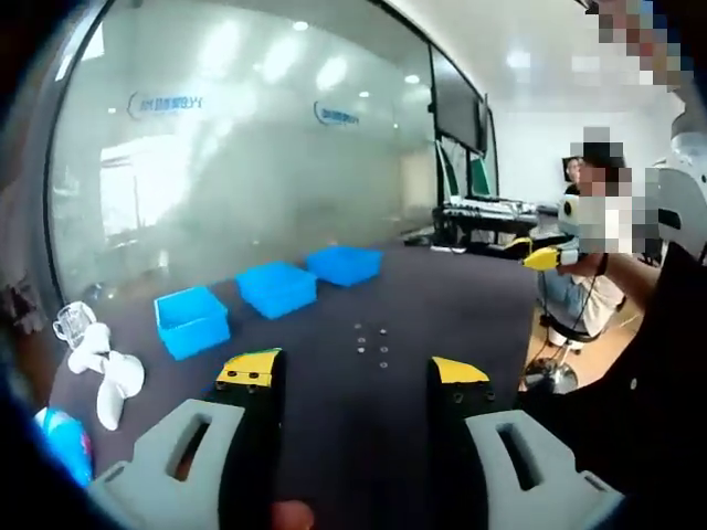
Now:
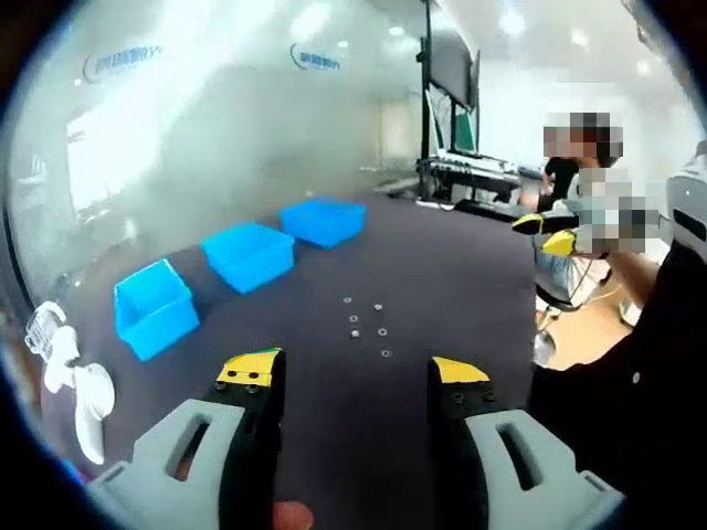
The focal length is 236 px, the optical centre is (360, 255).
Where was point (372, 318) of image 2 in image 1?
[378, 340]
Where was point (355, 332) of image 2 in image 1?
[361, 349]
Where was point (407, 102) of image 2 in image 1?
[425, 151]
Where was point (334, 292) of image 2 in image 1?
[349, 319]
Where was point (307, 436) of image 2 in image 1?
[311, 424]
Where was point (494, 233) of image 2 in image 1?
[502, 270]
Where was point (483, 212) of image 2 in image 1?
[494, 253]
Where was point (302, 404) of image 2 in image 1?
[311, 400]
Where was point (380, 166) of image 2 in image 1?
[401, 216]
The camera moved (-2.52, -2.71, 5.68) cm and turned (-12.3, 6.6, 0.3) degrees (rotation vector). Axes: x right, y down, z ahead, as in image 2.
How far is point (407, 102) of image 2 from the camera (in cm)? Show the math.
Same point in image 1: (425, 151)
Lens distortion: too large to triangulate
Depth ≈ 114.1 cm
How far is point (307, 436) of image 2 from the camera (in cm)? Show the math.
Same point in image 1: (311, 424)
Lens distortion: too large to triangulate
Depth ≈ 14.7 cm
